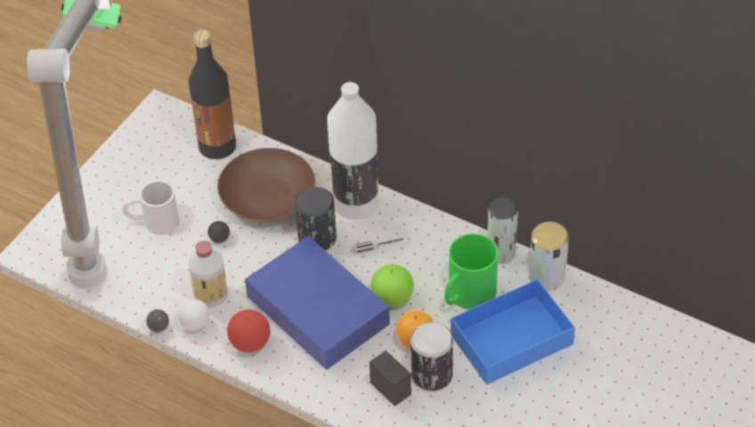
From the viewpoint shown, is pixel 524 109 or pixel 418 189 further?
pixel 418 189

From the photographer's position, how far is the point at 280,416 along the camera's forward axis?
411.6cm

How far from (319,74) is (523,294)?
2.999ft

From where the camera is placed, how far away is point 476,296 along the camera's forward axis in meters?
3.238

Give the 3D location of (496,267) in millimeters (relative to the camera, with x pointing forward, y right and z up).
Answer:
(3216, 213, -97)

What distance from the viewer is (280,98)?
4084 mm

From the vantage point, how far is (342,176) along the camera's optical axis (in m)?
3.331

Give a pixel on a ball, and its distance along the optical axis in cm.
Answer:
(158, 320), 322.3 cm

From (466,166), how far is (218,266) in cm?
84.6

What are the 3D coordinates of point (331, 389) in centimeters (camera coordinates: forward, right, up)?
(316.1, -8.1, -31.0)

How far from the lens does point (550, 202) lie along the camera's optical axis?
382.3 cm

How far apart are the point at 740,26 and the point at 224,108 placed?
0.979 metres

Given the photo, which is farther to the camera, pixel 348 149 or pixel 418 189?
pixel 418 189

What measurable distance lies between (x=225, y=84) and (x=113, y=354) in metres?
1.078

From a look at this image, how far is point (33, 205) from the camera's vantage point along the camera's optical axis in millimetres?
4559

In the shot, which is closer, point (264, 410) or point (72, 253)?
point (72, 253)

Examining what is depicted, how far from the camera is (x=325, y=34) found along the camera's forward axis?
3.836 meters

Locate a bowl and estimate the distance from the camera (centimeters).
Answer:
(263, 183), 347.8 centimeters

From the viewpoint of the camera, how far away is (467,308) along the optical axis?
10.712ft
